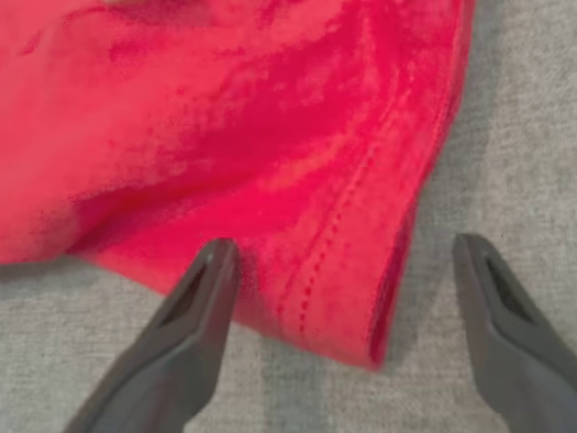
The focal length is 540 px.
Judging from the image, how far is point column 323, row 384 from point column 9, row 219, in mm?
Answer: about 92 millimetres
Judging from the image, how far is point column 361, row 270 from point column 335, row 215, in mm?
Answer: about 12 millimetres
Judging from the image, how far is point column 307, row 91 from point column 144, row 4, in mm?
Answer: about 57 millimetres
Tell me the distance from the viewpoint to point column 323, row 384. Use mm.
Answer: about 106 millimetres
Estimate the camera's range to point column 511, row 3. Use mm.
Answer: about 109 millimetres
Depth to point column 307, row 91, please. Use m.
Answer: about 0.116 metres
